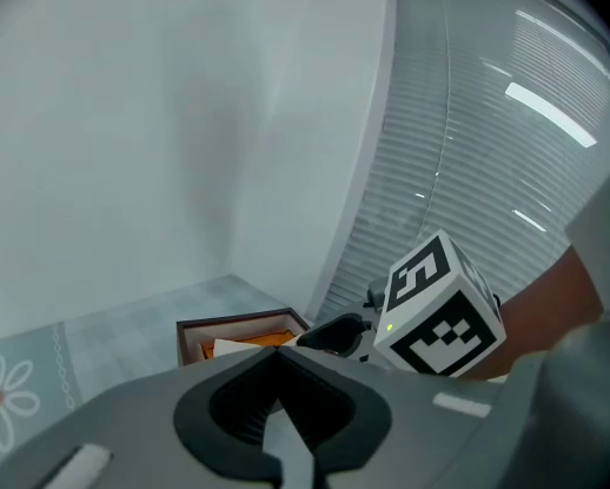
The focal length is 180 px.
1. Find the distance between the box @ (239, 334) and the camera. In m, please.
0.241 m.
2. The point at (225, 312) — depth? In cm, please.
35.4 cm.
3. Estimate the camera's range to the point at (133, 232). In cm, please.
23.8 cm.
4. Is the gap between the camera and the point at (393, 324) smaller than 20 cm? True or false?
True.
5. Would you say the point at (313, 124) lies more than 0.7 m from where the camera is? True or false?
False.
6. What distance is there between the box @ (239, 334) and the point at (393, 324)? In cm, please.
23.0 cm.
